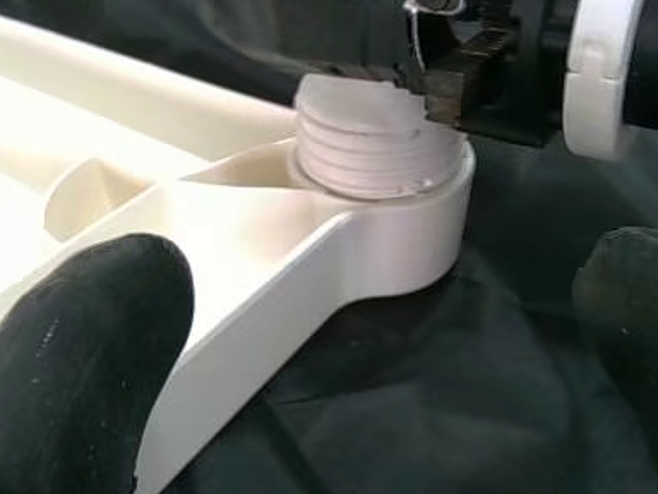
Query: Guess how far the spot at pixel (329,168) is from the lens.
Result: 19.8 centimeters.
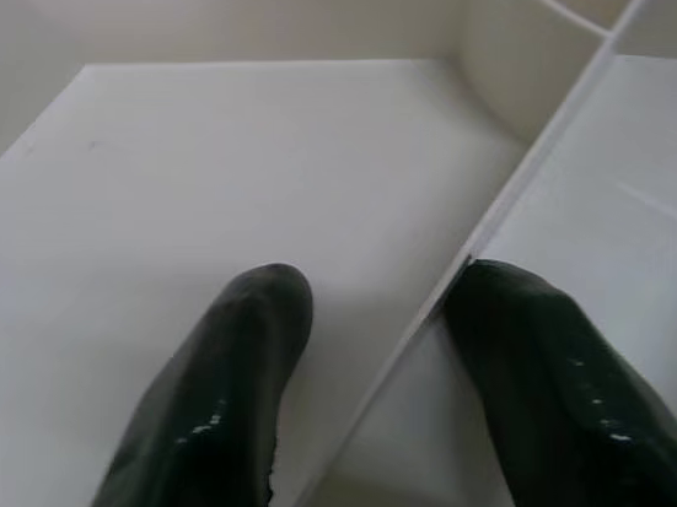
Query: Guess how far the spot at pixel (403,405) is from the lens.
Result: 9.3 centimeters.
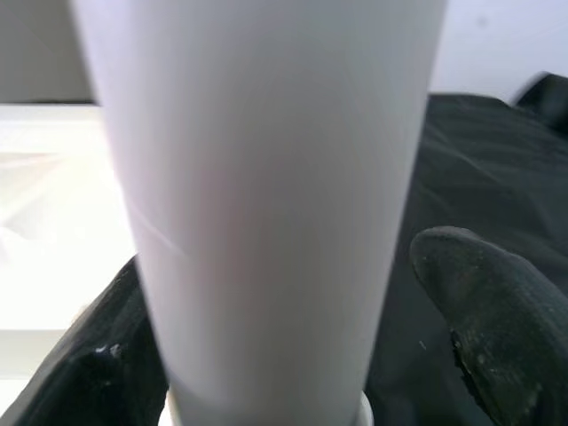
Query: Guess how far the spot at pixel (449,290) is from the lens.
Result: 8.0 centimeters.
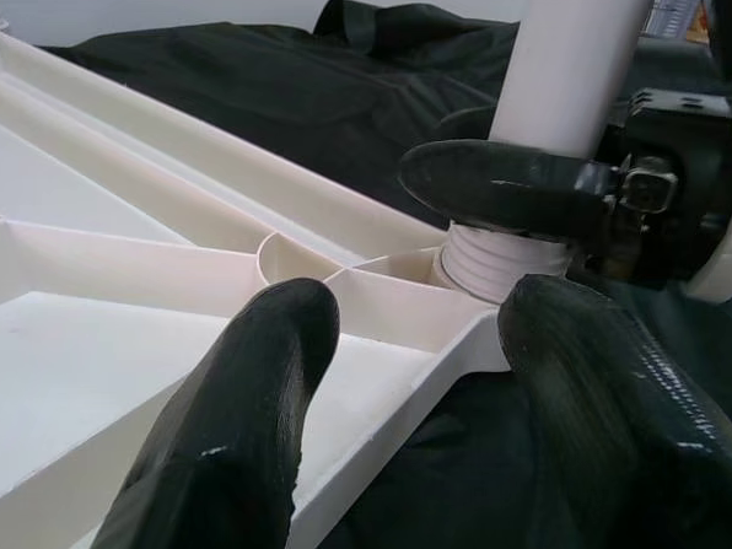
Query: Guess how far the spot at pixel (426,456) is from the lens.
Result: 16.7 centimeters.
